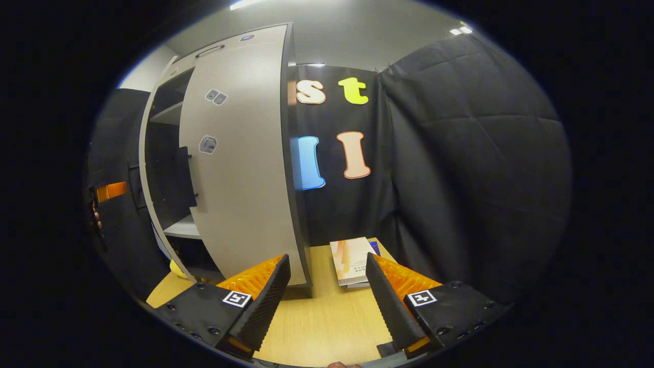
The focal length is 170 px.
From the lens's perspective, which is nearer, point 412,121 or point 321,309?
point 321,309

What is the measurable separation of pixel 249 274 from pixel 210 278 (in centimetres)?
74.8

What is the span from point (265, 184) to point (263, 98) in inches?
8.36

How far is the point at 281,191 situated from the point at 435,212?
29.22 inches

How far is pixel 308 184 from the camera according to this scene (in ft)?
2.600

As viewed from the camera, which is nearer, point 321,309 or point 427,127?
point 321,309

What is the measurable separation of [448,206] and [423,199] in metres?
0.161

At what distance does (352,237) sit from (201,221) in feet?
2.808

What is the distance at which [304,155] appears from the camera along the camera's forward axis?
781mm

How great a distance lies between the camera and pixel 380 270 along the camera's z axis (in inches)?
4.17

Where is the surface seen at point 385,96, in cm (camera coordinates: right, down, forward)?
(39.8, -71.9, 90.5)

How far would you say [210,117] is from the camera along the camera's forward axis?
10.02 inches

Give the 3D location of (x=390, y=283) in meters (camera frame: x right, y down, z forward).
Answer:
(0.042, 0.074, 0.086)

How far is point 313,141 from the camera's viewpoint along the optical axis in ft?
2.597

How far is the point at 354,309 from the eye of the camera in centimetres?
40.8

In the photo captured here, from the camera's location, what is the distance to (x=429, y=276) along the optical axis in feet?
2.238

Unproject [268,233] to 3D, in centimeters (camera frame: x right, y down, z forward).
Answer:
(-14.2, 12.4, 35.2)

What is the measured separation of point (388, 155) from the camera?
3.127ft

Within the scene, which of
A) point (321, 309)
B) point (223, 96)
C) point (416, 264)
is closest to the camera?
point (223, 96)

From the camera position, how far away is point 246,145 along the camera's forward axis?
0.295 meters

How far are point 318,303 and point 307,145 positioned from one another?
0.797 metres

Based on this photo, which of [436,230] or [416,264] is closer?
[436,230]

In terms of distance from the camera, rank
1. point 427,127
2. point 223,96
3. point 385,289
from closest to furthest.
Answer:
point 385,289, point 223,96, point 427,127
